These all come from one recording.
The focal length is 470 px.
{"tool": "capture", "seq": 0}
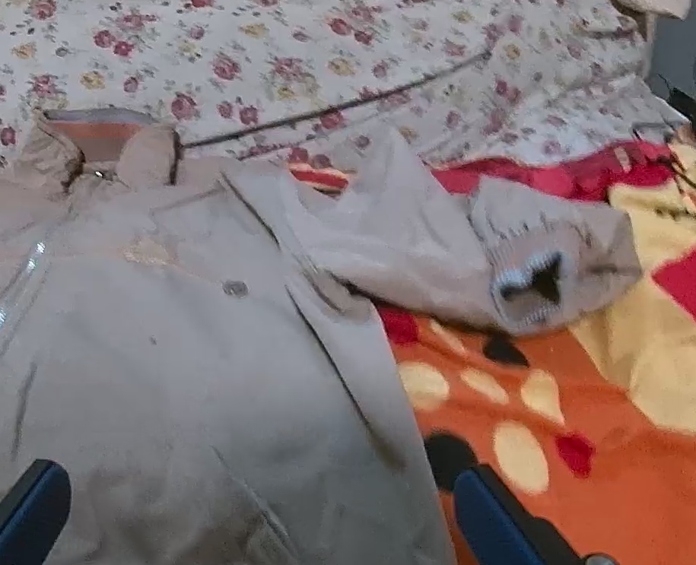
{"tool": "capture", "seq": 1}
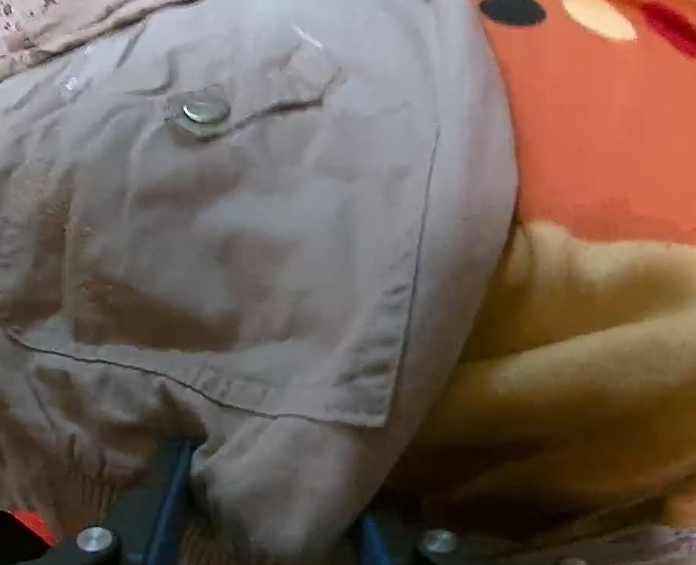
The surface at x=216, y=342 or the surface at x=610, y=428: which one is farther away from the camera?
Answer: The surface at x=216, y=342 is further.
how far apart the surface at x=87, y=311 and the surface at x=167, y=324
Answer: 1.1 inches
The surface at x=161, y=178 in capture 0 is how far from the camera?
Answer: I'd say 15.3 inches.
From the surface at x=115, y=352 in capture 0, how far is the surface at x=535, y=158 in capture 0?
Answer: It's about 17.8 inches.
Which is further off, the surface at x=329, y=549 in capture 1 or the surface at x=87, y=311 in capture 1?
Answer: It's the surface at x=87, y=311 in capture 1.
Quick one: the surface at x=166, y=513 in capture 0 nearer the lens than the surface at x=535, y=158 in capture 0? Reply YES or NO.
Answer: YES
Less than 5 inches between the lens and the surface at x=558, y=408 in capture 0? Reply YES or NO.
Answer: NO
